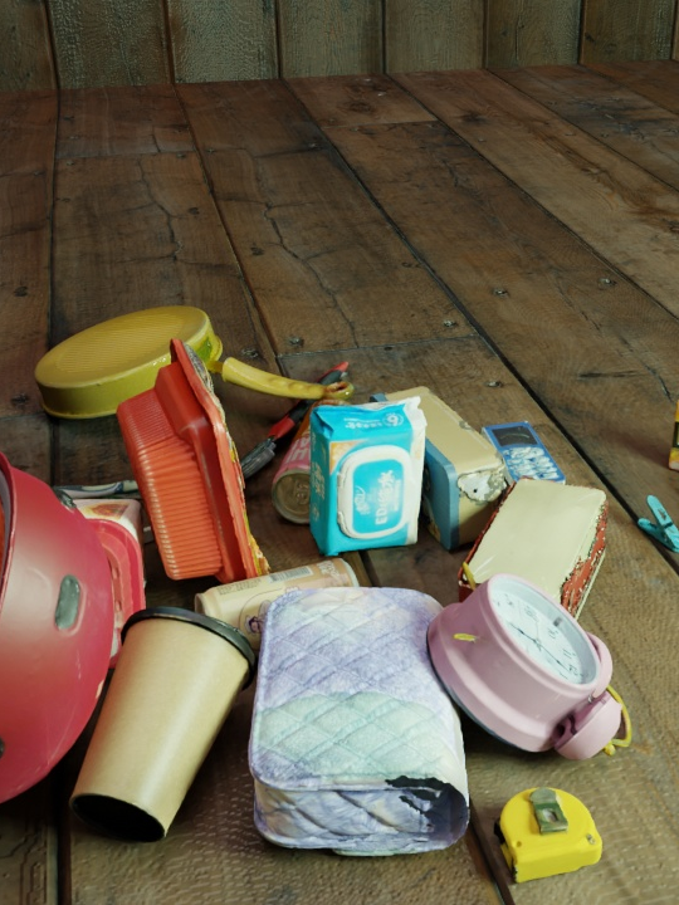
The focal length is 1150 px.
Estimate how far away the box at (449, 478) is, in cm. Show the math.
Opposite edges: (401, 390), (471, 543)
Actual size across the view ≈ 15.2 cm
Size in pixels = √((471 − 401)² + (543 − 390)²) = 168 px
Depth = focal length × actual size ÷ size in pixels = 1150 × 15.2 ÷ 168 = 104.0 cm
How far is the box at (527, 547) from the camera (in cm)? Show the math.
Opposite edges: (478, 538), (604, 556)
Actual size across the view ≈ 10.1 cm
Size in pixels = √((604 − 478)² + (556 − 538)²) = 127 px
Depth = focal length × actual size ÷ size in pixels = 1150 × 10.1 ÷ 127 = 91.5 cm
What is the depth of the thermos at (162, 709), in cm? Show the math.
Opposite edges: (198, 613), (125, 840)
Actual size across the view ≈ 15.2 cm
Size in pixels = √((198 − 125)² + (840 − 613)²) = 238 px
Depth = focal length × actual size ÷ size in pixels = 1150 × 15.2 ÷ 238 = 73.4 cm
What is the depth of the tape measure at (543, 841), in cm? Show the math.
Opposite edges: (500, 847), (595, 824)
Actual size across the view ≈ 5.9 cm
Size in pixels = √((595 − 500)² + (847 − 824)²) = 98 px
Depth = focal length × actual size ÷ size in pixels = 1150 × 5.9 ÷ 98 = 69.2 cm
